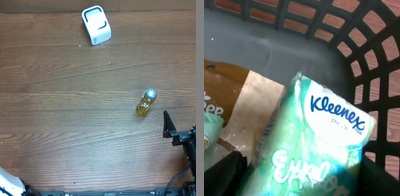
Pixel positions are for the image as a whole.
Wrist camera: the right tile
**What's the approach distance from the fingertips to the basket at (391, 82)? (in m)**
0.069 metres

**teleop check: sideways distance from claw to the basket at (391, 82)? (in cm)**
right 8.3 centimetres

